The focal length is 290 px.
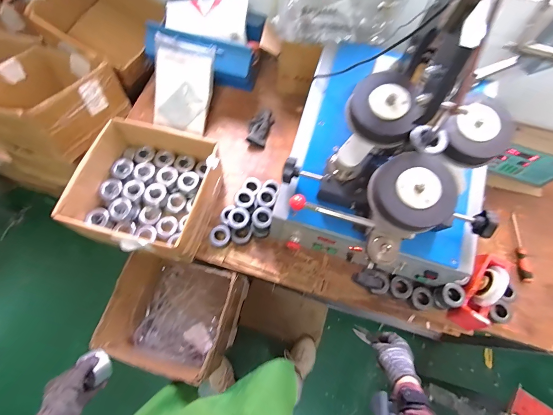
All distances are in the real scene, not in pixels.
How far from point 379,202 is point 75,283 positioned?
1.739 metres

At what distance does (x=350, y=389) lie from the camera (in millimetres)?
1256

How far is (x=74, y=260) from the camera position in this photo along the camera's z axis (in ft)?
5.100

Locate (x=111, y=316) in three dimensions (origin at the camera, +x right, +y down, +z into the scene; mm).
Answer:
(-461, 303, 796)

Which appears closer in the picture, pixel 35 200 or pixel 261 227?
pixel 261 227

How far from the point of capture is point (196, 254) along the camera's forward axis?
32.36 inches

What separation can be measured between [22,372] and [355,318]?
176.2 centimetres

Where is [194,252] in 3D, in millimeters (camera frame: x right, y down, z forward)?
(-231, 127, 806)

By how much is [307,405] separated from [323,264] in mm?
828

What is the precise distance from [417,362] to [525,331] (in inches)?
25.44

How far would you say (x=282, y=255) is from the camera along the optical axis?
2.782 feet

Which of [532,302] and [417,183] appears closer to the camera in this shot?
[417,183]

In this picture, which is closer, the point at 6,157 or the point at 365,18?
the point at 365,18

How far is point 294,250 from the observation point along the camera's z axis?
849mm

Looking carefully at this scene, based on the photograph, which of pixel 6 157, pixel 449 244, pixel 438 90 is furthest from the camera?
pixel 6 157

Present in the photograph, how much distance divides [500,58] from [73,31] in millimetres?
1455

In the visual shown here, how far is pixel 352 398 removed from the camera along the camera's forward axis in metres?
1.240

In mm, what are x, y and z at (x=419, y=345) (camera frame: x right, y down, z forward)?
(665, 640, 1325)

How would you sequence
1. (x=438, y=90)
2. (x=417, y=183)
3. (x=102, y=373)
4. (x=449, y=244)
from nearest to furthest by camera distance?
(x=438, y=90) < (x=417, y=183) < (x=102, y=373) < (x=449, y=244)

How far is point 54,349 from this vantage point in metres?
1.571

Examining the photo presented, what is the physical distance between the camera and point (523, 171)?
90.9cm

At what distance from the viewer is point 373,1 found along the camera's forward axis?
847 mm

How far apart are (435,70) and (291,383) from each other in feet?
2.441
